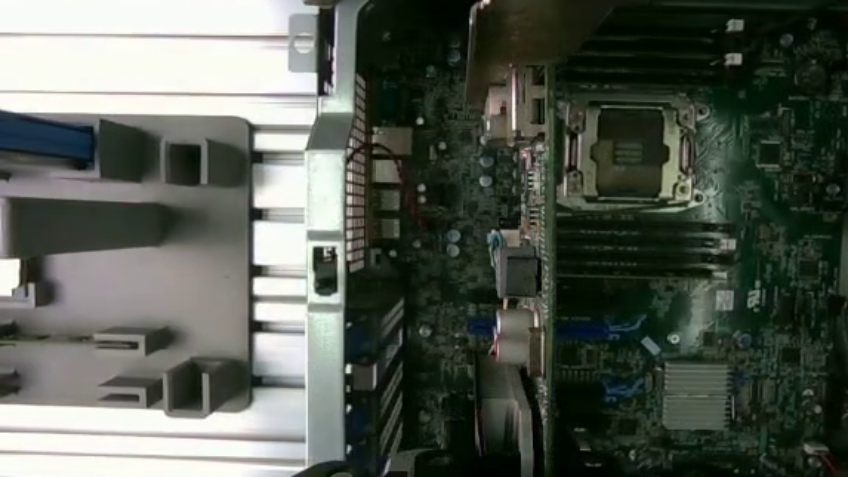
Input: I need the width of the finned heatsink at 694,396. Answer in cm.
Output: 4.3 cm
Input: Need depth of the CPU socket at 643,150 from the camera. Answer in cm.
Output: 37.5 cm
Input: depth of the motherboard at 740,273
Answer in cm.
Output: 38.2 cm
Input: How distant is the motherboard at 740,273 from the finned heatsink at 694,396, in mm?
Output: 86 mm
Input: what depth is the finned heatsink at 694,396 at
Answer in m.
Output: 0.382 m
